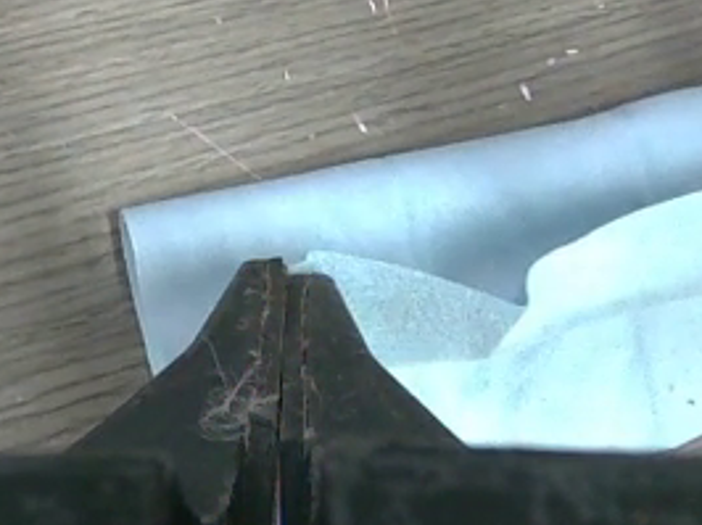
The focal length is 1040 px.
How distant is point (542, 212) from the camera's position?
191 millimetres

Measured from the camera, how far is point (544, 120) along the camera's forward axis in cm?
19.9

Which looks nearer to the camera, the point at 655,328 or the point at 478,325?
the point at 478,325

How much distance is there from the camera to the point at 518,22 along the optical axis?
0.648ft

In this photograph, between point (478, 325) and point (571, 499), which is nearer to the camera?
point (571, 499)

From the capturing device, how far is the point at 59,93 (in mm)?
168

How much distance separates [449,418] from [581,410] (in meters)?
0.028

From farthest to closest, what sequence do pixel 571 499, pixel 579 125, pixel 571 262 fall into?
pixel 579 125, pixel 571 262, pixel 571 499

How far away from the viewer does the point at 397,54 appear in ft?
0.619

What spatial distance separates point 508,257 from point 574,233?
0.046ft

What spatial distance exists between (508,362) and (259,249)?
0.171 feet

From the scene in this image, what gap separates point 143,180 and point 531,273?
0.067 m

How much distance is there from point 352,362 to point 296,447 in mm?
22

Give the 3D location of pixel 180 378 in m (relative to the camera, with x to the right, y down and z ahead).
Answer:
(-0.017, 0.011, 0.101)

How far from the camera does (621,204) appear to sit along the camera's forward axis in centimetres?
19.5

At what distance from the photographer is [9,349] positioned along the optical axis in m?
0.166

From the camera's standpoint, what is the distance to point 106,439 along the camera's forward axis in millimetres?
86

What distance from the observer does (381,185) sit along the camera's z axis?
0.183 metres

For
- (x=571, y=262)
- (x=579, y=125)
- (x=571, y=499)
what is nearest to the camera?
(x=571, y=499)

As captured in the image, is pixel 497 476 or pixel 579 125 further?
pixel 579 125

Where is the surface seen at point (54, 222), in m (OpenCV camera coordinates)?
(-0.049, -0.007, 0.168)

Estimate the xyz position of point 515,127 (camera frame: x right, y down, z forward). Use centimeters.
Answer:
(3.1, -2.6, 19.7)

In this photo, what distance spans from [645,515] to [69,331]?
0.146 meters
